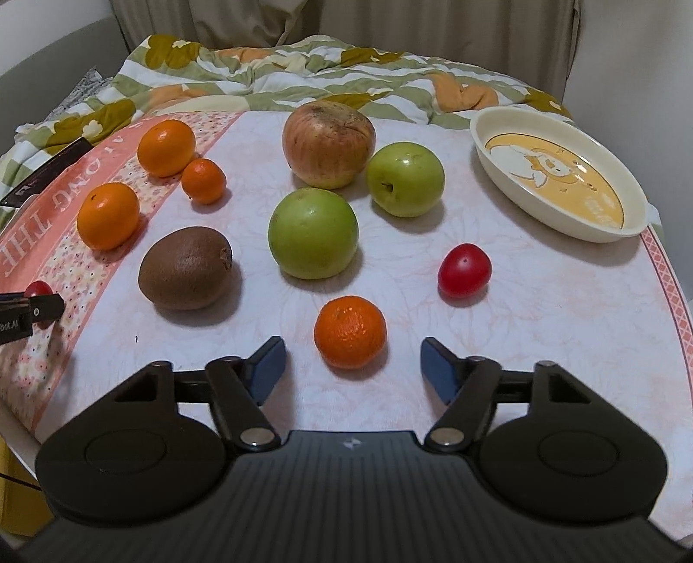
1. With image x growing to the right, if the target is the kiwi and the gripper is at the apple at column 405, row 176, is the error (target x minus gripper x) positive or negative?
negative
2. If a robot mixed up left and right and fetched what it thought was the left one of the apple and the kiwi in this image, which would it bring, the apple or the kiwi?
the apple
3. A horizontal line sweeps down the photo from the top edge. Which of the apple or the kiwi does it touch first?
the apple
